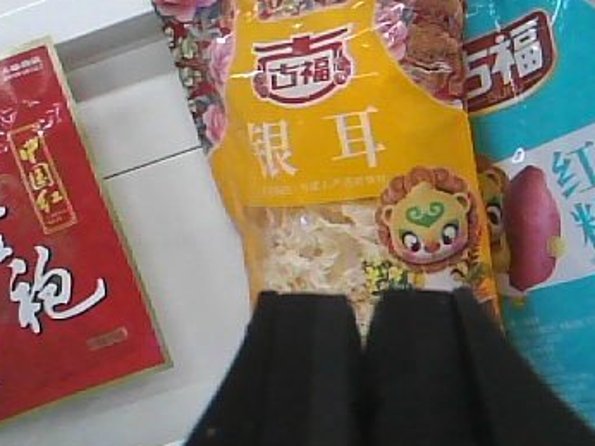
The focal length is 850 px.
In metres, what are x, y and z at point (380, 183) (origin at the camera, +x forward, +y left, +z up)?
(0.463, -0.046, 0.022)

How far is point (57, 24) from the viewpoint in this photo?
53.3 cm

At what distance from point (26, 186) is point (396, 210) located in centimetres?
23.2

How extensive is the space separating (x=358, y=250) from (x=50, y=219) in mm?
194

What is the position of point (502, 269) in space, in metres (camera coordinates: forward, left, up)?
(0.471, -0.114, -0.026)

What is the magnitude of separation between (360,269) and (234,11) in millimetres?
172

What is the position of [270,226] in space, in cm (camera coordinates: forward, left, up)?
(51.4, 1.6, -0.2)

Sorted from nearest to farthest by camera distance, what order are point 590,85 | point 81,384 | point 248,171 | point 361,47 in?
point 590,85, point 361,47, point 248,171, point 81,384

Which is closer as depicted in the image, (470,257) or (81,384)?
(470,257)

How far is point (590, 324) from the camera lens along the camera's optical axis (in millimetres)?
451

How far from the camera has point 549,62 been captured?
0.427 m

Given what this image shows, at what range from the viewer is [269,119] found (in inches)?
19.29

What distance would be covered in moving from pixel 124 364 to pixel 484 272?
0.768 ft

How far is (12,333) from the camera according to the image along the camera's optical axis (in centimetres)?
55.6

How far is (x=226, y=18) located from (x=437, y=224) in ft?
0.591

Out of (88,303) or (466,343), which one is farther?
(88,303)

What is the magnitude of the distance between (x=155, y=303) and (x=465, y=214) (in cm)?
23.5

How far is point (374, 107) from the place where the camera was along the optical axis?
453mm

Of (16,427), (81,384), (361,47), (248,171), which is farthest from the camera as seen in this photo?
(16,427)

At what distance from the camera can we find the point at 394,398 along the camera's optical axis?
0.099 m

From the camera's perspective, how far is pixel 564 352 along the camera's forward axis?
1.530ft

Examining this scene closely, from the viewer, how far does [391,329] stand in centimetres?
11.1
